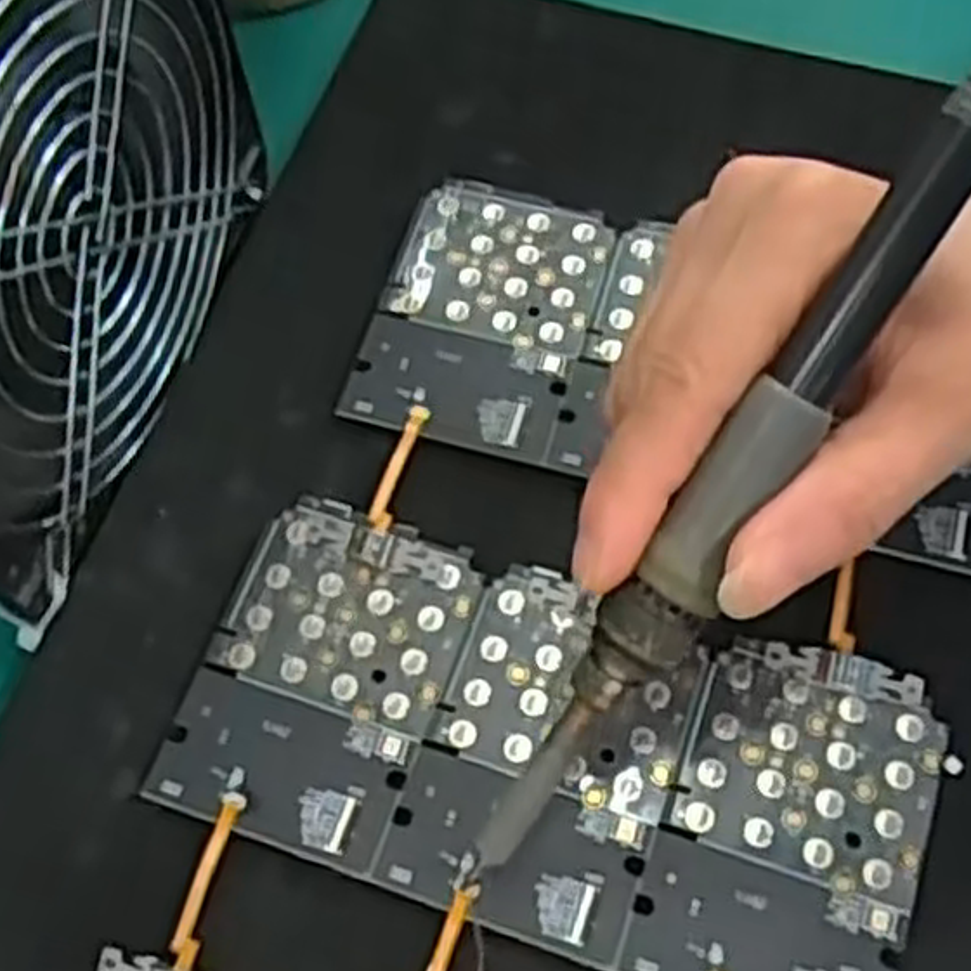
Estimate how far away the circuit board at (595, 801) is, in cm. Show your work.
Edges: (558, 580), (438, 905)
Real span ≈ 7.8 cm
Span in the image = √((558 − 438)² + (905 − 580)²) = 346 px
Focal length ≈ 1240 px
Depth = focal length × real span / span in the image = 1240 × 7.8 / 346 = 28.0 cm
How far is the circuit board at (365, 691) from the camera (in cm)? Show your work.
Edges: (402, 527), (269, 844)
Real span ≈ 8.1 cm
Span in the image = √((402 − 269)² + (844 − 527)²) = 344 px
Depth = focal length × real span / span in the image = 1240 × 8.1 / 344 = 29.2 cm
